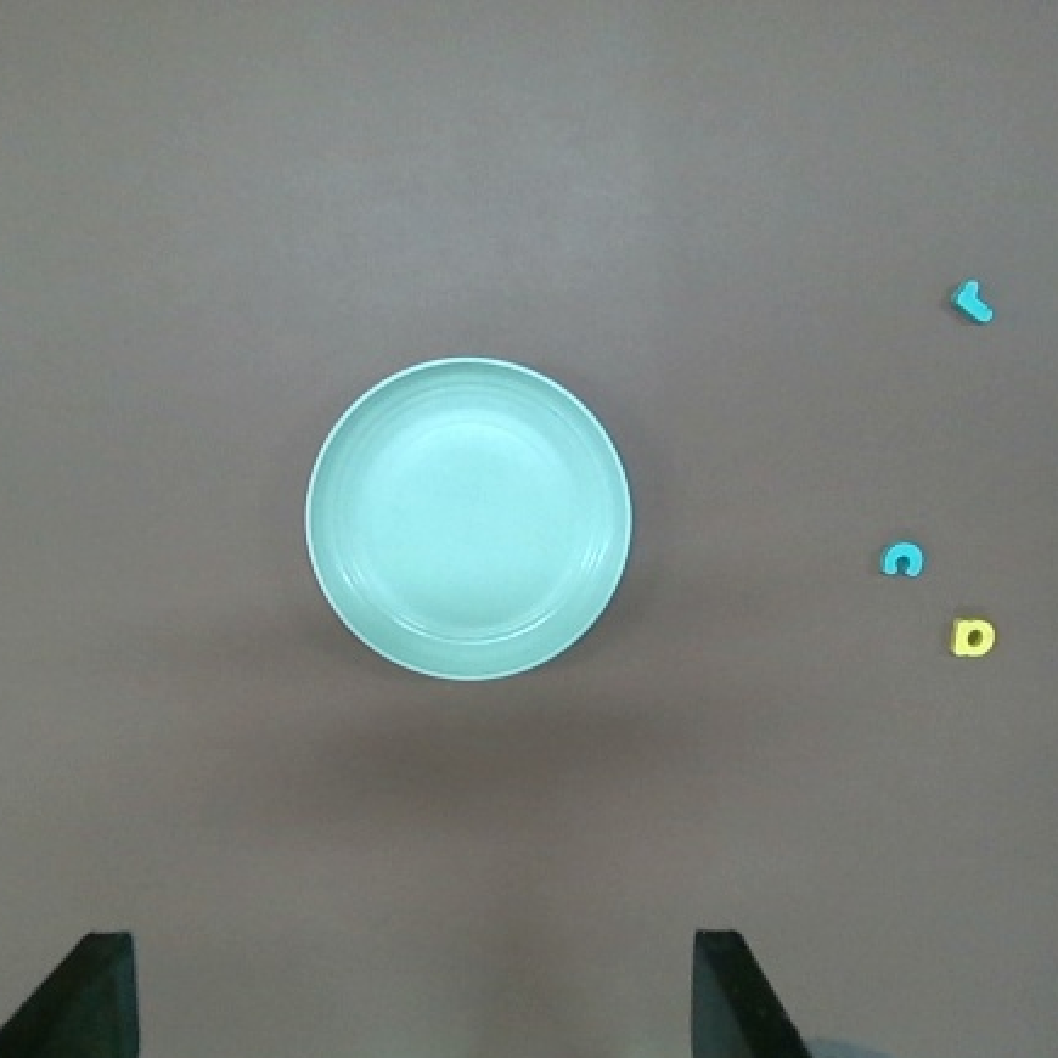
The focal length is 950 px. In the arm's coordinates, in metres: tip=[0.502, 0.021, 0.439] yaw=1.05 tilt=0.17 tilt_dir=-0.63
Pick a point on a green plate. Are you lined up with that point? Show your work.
Green plate: pixel (465, 516)
Where the gripper would land: (471, 517)
Offset right in the image ≈ -0.003 m
Offset up in the image ≈ 0.001 m
Image right, in the arm's axes = (cos(yaw), sin(yaw)) = (cos(1.05), sin(1.05)) = (0.498, 0.867)
Image up, in the arm's axes = (-sin(yaw), cos(yaw)) = (-0.867, 0.498)
Move = offset right × image right + offset up × image up = -0.003 × (0.498, 0.867) + 0.001 × (-0.867, 0.498) = (-0.002, -0.002) m
Goal = tip + move = (0.502, 0.021) + (-0.002, -0.002) = (0.500, 0.019) m
Distance to move = √((-0.002)² + (-0.002)²) = 0.003 m
Lined up (within 0.02 m)? 0.003 < 0.02, so yes
